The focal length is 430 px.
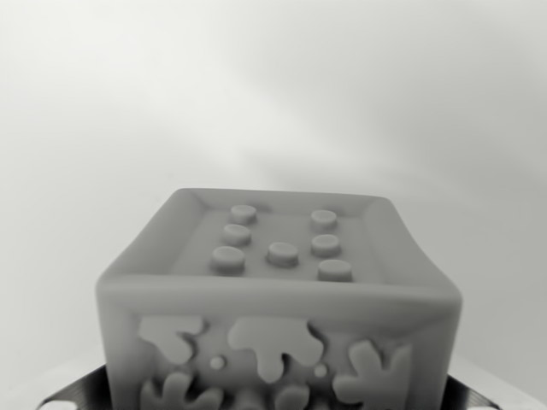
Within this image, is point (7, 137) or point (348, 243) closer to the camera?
point (348, 243)

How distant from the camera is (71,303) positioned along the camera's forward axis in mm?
182

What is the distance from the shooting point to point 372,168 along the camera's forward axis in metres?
0.166

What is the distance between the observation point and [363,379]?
2.87 inches

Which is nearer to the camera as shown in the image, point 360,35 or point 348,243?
point 348,243

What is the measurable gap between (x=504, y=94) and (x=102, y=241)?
0.163m

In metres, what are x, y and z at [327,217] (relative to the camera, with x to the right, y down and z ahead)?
(0.010, 0.002, 0.093)

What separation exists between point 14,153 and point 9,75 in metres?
0.028

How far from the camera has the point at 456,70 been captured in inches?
6.17

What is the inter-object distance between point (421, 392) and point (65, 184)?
0.483 ft

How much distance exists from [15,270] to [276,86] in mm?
129

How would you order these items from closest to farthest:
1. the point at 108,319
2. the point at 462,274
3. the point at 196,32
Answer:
the point at 108,319 < the point at 196,32 < the point at 462,274

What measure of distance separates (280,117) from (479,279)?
10.5cm

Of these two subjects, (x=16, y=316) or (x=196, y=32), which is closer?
(x=196, y=32)

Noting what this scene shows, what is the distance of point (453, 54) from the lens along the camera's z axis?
0.509 ft

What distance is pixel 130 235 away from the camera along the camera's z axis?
174 mm

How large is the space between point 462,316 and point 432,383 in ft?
0.395

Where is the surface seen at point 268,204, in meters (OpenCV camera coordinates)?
(-0.003, 0.000, 0.101)

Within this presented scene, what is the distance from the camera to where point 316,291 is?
68 mm

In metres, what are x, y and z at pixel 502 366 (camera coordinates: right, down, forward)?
(0.097, 0.070, 0.190)

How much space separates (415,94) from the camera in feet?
0.522

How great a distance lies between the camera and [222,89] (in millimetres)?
158

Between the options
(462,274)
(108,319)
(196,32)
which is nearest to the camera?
(108,319)
